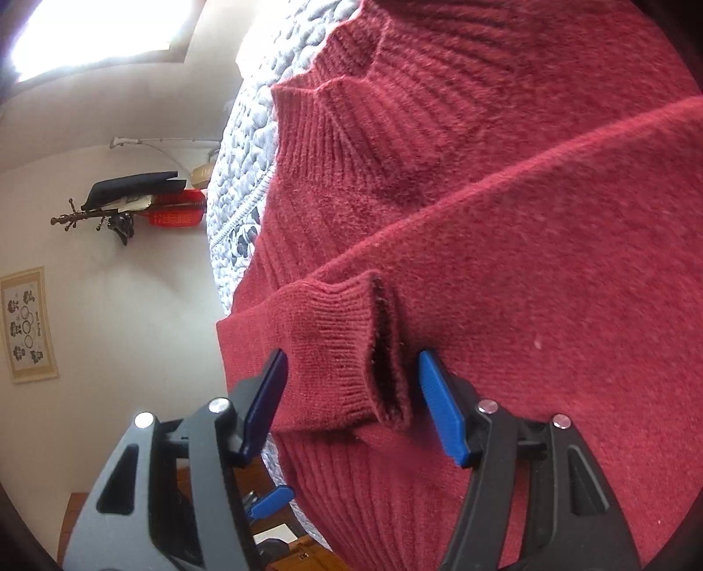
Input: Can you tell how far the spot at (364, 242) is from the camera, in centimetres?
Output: 12.5
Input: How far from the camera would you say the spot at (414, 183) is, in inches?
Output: 3.7
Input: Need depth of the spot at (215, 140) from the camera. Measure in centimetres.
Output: 200.5
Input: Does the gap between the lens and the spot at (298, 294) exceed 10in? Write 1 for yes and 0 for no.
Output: 0
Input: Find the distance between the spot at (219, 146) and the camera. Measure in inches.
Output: 81.0
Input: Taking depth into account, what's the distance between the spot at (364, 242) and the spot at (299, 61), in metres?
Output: 0.130
